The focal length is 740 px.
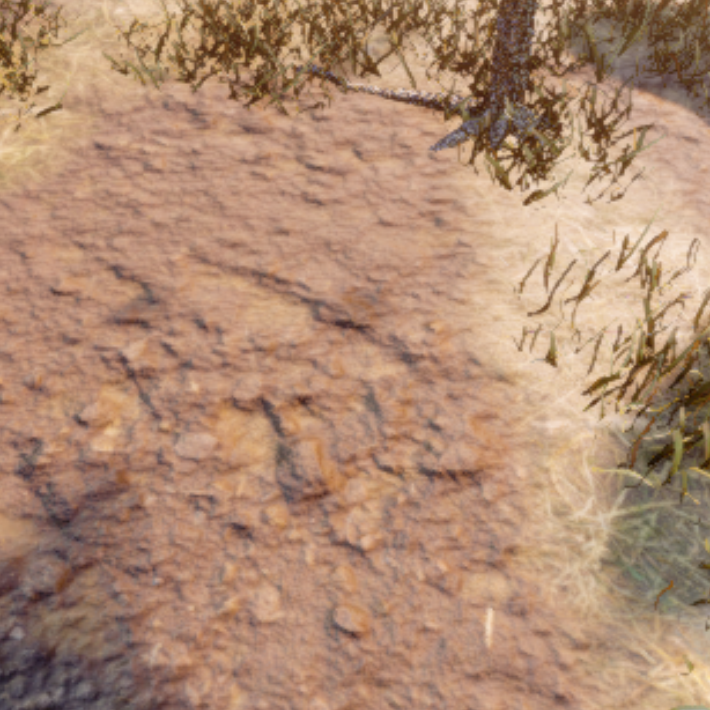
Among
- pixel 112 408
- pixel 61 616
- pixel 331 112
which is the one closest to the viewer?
pixel 61 616

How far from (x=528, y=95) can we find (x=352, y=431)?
411 cm

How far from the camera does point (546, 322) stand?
4742 mm

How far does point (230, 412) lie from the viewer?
3.92 m

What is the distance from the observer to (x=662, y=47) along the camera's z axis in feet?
23.4

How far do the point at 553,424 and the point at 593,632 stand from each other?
1.21 metres

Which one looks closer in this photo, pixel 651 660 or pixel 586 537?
pixel 651 660

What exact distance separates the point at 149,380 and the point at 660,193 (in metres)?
3.98

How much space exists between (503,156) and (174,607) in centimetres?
418

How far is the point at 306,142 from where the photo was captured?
6128 millimetres

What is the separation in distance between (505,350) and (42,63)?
4.89 meters

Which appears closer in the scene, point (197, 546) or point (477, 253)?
point (197, 546)

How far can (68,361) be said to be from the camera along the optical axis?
4083 mm

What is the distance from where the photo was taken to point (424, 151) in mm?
6149

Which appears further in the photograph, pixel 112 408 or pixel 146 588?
pixel 112 408

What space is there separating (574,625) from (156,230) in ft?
11.9

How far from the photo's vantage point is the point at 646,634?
127 inches

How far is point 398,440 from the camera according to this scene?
3.91m

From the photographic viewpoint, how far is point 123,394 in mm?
3940

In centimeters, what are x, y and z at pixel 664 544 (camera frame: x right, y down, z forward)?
(140, 90, 359)

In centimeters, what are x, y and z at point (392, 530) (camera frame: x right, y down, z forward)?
(16, 84, 347)

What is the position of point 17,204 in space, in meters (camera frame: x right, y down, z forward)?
(-2.44, -1.07, 5.20)

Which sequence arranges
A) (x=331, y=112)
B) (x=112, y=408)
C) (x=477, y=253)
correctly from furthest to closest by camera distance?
1. (x=331, y=112)
2. (x=477, y=253)
3. (x=112, y=408)
